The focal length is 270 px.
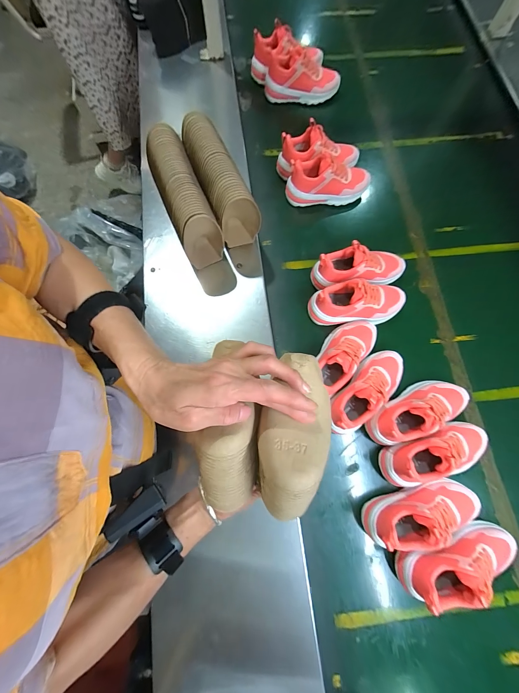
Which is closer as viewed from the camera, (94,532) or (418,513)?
(94,532)

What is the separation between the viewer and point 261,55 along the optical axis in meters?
0.724

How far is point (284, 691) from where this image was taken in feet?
1.508

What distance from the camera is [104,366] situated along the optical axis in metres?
0.301

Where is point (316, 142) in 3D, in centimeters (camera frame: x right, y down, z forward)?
(13.1, -47.1, 62.0)

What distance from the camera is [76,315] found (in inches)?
10.65

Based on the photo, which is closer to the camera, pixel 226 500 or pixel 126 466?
pixel 226 500

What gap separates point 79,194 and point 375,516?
6.227 feet

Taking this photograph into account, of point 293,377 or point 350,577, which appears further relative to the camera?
point 350,577

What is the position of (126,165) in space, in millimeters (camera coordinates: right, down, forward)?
(-650, -888, 1312)

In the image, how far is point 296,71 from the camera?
707mm

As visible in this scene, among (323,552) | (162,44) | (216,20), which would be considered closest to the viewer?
(323,552)

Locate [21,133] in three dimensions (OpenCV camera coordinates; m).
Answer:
(-1.424, -1.273, 1.600)

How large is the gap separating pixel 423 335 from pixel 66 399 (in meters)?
0.648

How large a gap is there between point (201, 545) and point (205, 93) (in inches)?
46.87

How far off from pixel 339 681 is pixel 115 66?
175.7 centimetres

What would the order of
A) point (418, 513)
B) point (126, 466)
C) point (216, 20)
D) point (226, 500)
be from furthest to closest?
point (216, 20) → point (418, 513) → point (126, 466) → point (226, 500)

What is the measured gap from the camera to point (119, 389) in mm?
369

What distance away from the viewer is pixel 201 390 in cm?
21.7

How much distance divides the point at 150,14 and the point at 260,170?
569 mm

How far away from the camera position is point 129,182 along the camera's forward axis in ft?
4.433

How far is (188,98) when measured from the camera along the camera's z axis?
859mm

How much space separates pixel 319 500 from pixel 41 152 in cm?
221.0
